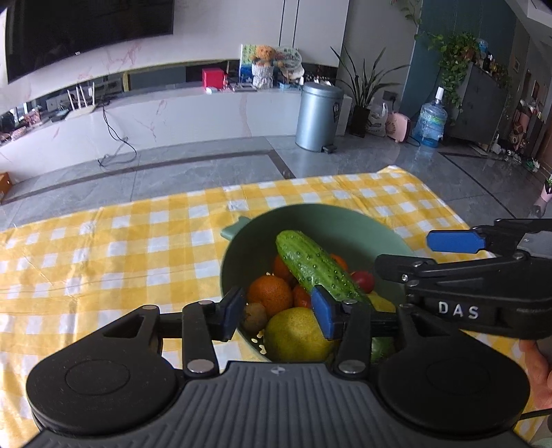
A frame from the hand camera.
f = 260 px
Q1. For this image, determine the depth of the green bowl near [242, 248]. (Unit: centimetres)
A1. About 24.4 centimetres.

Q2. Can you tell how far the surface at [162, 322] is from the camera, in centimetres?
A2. About 9.1 centimetres.

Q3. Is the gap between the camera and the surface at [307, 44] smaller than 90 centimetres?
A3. No.

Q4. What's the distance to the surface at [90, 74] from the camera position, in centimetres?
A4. About 108.8 centimetres.

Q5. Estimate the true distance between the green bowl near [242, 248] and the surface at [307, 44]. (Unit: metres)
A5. About 1.832 metres.

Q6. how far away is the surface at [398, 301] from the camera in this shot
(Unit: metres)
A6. About 0.246 metres.

